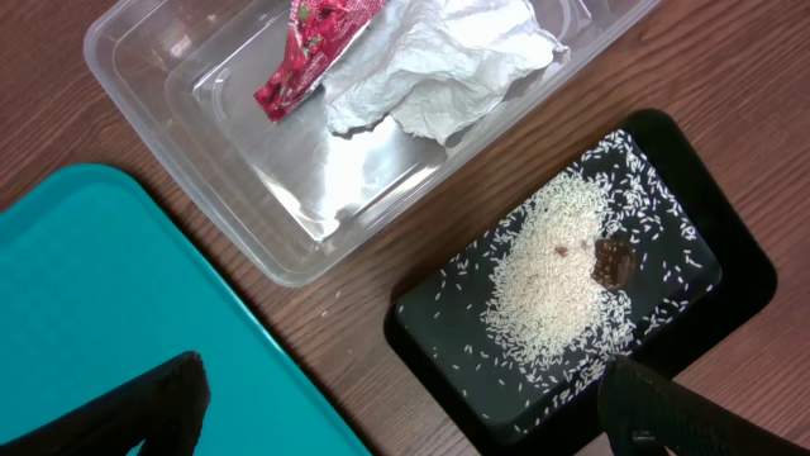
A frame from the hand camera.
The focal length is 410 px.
left or right of the jaws: the red wrapper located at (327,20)
[1] left [2] right
Answer:
[1]
If the end effector travels 30cm straight along where it's pointed, does it stop short of the black tray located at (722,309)?
[1] No [2] Yes
Answer:
[1]
Exercise: find the lateral displacement from the fingertips to the black tray.
[1] right by 27.1cm [2] left by 27.1cm
Answer:
[1]
What's the approach distance from the fingertips to the red wrapper?
[1] 11.3cm [2] 24.6cm [3] 53.6cm
Answer:
[2]
vertical gripper-frame offset to the red wrapper?
[1] up by 8.3cm [2] down by 8.3cm
Answer:
[1]
